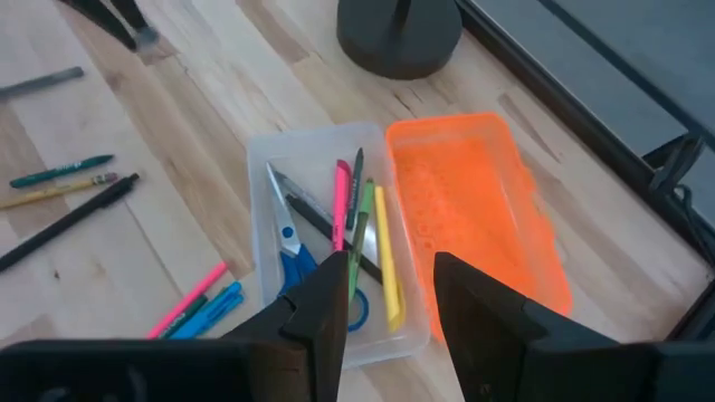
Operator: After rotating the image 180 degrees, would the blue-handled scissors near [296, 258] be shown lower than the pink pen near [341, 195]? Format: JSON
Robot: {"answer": "no"}
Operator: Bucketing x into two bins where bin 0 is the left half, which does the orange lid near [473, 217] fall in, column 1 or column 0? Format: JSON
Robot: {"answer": "column 1"}
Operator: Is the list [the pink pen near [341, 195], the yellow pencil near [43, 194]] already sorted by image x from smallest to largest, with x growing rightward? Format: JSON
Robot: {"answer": "no"}
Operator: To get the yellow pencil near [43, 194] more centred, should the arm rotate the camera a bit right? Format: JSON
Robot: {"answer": "no"}
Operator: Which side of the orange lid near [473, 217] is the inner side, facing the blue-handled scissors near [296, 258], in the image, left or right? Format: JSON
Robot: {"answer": "left"}
